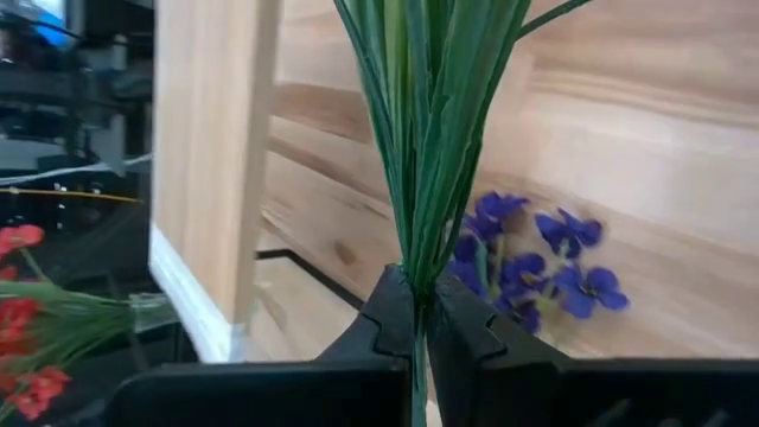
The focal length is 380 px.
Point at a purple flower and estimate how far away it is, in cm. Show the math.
Location: (597, 288)
Endpoints: (565, 295), (618, 282)
Size in the image = √((618 - 565)² + (295 - 282)²) = 55 px
Actual size ≈ 2.8 cm
Distance from the camera = focal length · actual size / size in the image = 380 · 2.8 / 55 = 19.3 cm
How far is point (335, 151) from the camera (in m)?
0.386
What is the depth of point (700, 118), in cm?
17.3
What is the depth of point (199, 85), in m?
0.241
